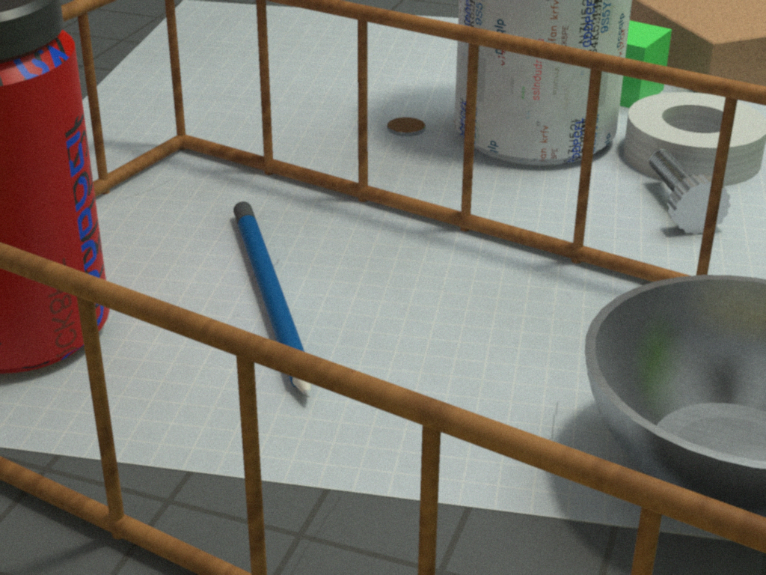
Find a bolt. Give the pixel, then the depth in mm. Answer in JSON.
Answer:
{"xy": [687, 193], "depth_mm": 485}

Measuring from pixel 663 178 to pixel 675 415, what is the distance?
158mm

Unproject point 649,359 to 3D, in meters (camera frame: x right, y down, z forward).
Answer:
(0.086, 0.023, 0.389)

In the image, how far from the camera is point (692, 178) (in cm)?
48.9

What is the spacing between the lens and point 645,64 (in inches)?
16.68

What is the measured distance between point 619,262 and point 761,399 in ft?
0.306

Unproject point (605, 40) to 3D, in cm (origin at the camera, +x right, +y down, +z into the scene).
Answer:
(9.6, -10.7, 52.1)

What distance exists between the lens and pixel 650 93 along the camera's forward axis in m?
0.613

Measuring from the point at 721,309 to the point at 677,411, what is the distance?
0.037 metres

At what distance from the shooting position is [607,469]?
0.238 m

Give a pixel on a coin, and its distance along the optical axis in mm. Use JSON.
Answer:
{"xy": [406, 126], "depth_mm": 581}

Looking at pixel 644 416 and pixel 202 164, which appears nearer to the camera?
pixel 644 416

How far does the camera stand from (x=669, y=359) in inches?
15.47

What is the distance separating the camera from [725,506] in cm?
22.8

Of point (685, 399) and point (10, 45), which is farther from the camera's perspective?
point (685, 399)

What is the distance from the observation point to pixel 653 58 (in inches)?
23.68

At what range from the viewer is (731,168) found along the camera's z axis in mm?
530

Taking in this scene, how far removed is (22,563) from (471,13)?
1.012ft

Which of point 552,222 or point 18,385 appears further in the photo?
point 552,222
